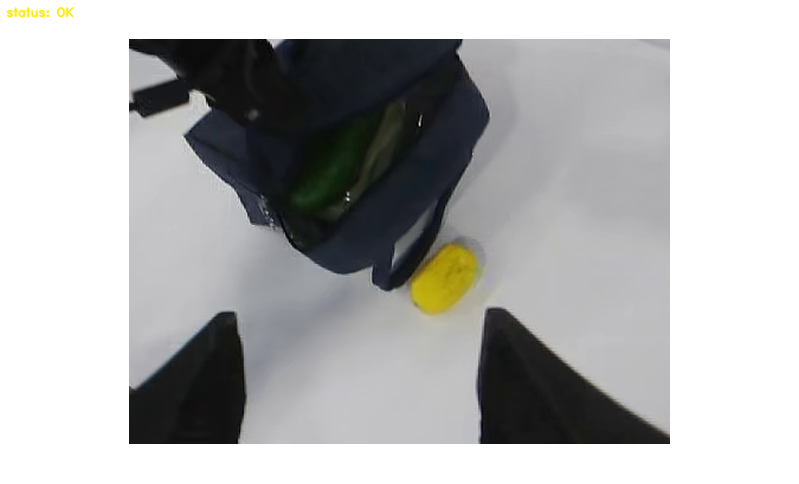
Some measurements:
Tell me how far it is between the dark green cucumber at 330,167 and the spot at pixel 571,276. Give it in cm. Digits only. 23.7
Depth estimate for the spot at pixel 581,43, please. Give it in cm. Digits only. 65.8
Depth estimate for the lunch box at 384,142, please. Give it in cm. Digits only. 47.1
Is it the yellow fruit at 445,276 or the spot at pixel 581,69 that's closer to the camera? yellow fruit at 445,276
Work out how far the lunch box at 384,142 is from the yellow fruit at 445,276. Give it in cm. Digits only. 12.2
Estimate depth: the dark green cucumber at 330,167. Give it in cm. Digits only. 45.3
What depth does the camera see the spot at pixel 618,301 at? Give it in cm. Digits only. 51.5
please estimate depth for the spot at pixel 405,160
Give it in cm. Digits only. 45.3
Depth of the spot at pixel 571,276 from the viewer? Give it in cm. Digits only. 53.0
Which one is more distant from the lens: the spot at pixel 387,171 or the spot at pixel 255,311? spot at pixel 255,311
